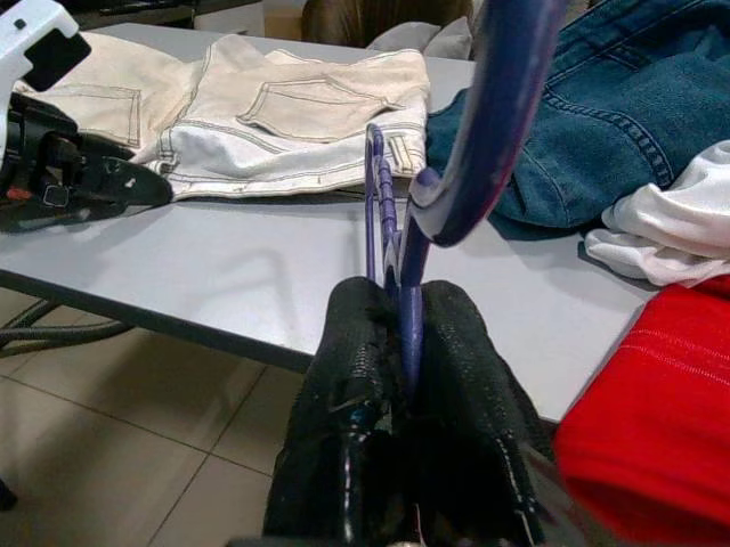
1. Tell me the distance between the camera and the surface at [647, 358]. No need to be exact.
207mm.
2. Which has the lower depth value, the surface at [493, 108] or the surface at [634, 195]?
The surface at [493, 108].
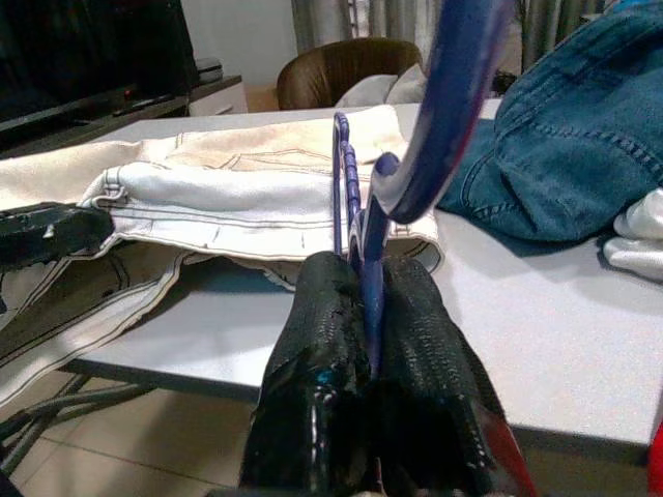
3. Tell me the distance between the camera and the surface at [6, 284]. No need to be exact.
266mm.
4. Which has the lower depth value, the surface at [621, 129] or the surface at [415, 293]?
The surface at [415, 293].
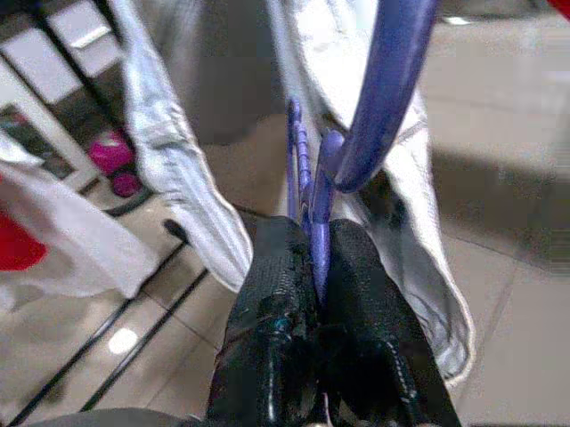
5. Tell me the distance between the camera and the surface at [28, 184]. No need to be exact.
570mm.
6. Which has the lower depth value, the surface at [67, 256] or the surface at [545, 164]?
The surface at [67, 256].
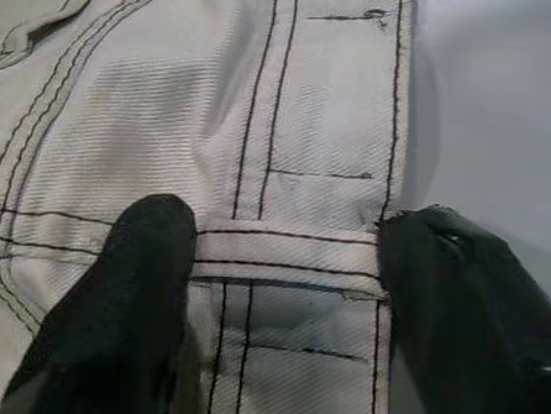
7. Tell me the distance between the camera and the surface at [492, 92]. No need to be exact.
100mm.
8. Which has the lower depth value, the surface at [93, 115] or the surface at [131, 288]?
The surface at [131, 288].
